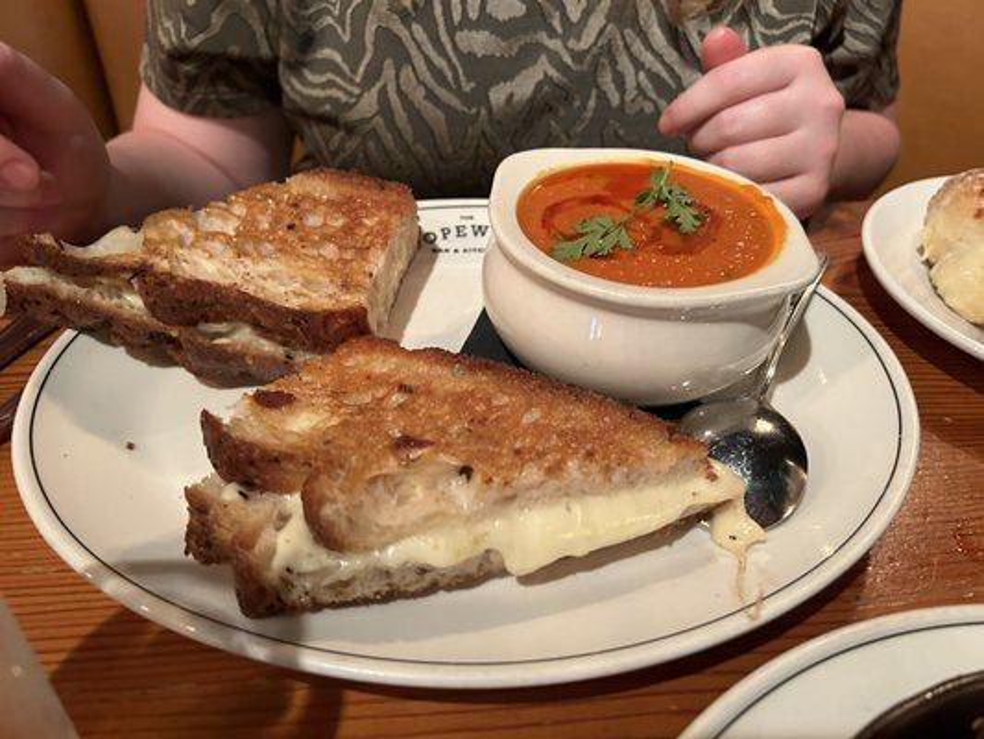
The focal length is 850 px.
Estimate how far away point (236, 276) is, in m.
0.331
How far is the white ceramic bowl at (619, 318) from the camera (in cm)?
28.2
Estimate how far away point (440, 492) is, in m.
0.244
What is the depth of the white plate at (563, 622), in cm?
24.6
